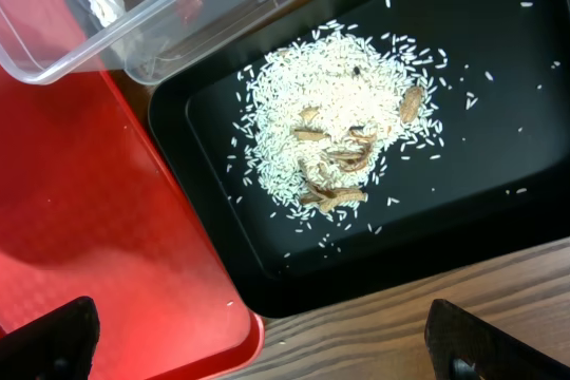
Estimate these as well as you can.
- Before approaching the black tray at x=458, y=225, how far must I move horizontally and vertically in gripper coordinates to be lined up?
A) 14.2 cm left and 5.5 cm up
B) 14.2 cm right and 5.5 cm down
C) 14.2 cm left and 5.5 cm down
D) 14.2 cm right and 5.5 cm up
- B
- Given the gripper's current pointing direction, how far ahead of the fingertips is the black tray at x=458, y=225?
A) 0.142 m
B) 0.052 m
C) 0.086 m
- A
